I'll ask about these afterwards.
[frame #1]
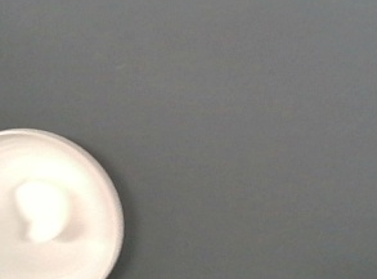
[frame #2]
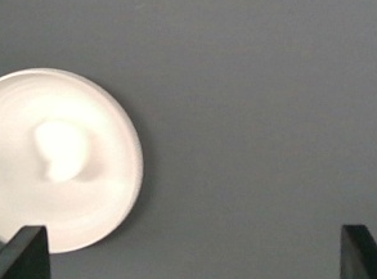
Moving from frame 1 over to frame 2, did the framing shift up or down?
down
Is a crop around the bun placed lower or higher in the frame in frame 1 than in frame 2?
lower
